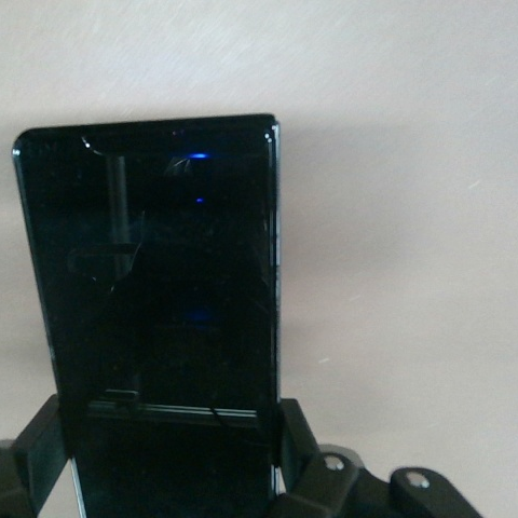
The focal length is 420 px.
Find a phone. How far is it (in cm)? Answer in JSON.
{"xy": [153, 223], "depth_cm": 11.3}
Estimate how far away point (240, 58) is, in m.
0.16
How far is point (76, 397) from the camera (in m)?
0.13
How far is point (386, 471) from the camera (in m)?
0.24
